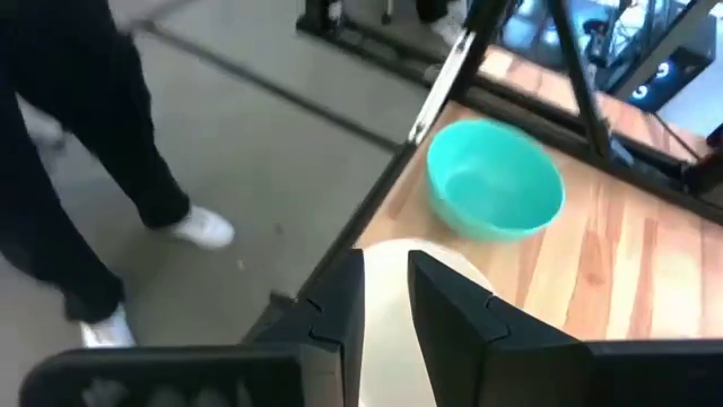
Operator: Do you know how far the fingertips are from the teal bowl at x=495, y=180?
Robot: About 36.3 cm.
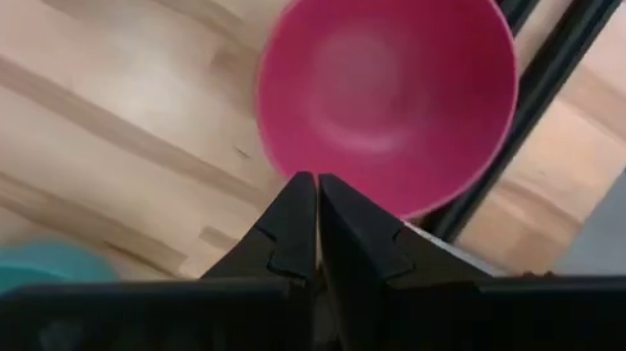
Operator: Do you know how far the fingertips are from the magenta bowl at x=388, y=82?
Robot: About 20.2 cm.
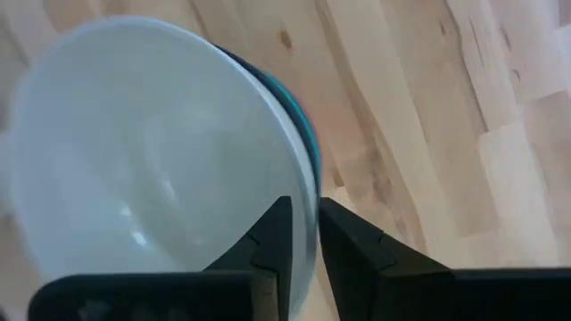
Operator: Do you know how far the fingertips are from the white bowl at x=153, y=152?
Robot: About 9.1 cm.
